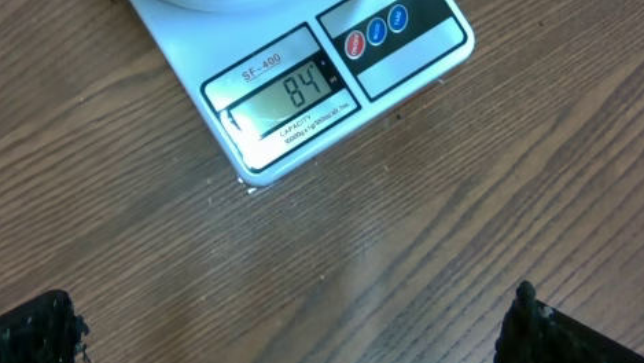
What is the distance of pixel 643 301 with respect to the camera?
0.25 m

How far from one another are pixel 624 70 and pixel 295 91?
195mm

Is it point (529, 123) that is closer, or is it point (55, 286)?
point (55, 286)

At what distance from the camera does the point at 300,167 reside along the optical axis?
244mm

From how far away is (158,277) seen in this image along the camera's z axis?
231 mm

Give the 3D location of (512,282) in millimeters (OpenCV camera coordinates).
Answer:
(101, 54, 246)

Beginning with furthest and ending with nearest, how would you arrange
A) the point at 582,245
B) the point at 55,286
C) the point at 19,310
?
the point at 582,245 → the point at 55,286 → the point at 19,310

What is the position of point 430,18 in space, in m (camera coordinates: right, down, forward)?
(0.059, -0.089, 0.243)

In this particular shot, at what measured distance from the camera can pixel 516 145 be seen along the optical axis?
256mm

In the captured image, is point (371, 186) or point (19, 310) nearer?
point (19, 310)

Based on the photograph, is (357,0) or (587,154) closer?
(357,0)

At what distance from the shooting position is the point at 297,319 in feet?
0.77

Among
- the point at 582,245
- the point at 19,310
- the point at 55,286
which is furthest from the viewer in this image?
the point at 582,245

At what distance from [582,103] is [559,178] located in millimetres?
47

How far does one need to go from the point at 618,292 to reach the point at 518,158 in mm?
87

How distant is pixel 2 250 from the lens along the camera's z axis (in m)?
0.23

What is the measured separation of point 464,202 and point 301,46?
0.12 m

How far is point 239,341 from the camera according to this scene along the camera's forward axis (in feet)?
0.76

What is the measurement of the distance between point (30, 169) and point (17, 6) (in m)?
0.10

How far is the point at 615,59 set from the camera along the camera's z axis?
0.27 metres

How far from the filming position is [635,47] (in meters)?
0.27

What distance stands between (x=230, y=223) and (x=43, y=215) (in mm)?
100

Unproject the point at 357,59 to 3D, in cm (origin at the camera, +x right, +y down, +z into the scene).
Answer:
(1.9, -6.5, 23.7)
